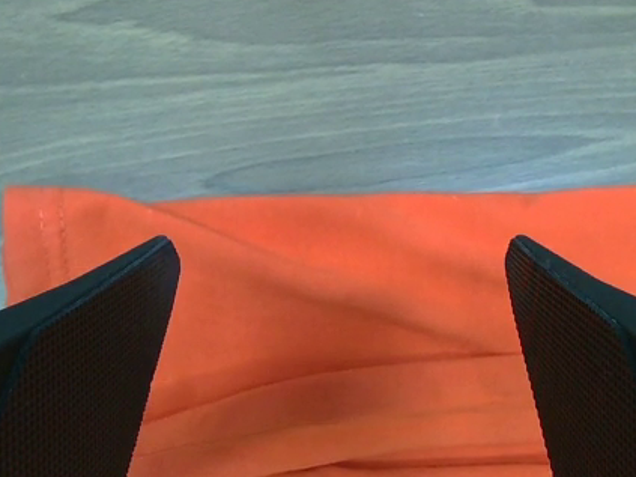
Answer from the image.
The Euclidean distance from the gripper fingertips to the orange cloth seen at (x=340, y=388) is 3.0 in.
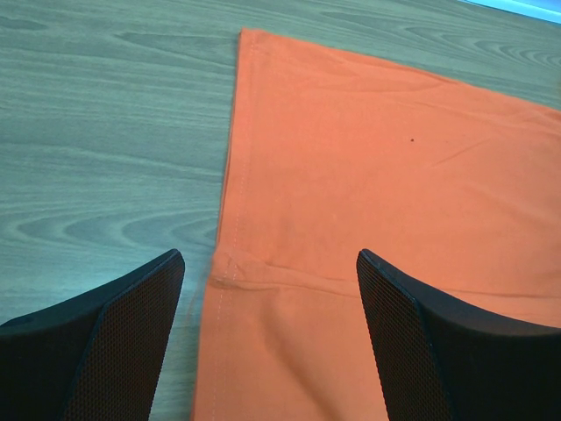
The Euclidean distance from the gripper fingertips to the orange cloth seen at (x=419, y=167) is 8.8 in.
